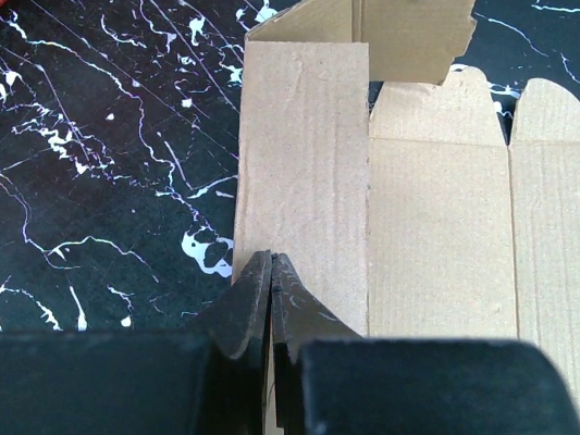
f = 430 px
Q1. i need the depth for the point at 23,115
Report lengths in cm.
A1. Roughly 26.0cm from the viewpoint.

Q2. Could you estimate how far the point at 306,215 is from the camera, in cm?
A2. Roughly 16.0cm.

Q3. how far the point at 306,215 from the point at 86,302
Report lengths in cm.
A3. Close to 15.3cm.

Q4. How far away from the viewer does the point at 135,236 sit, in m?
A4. Looks like 0.246m.

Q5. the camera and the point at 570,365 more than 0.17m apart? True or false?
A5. True.

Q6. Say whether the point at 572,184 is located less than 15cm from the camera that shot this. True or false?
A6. False.

